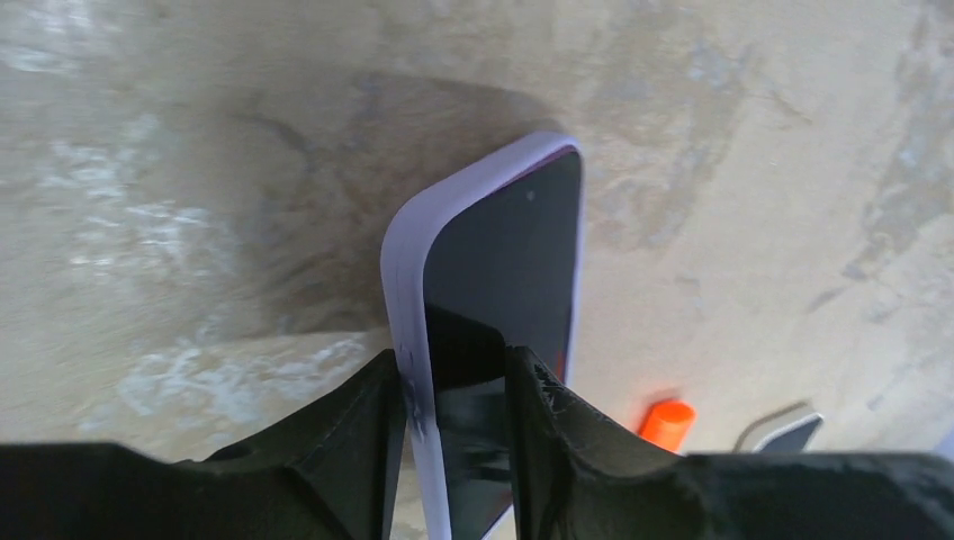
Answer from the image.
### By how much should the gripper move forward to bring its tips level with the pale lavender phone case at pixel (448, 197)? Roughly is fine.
2 cm

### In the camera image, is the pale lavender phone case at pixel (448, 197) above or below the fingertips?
above

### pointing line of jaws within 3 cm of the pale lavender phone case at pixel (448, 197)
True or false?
false

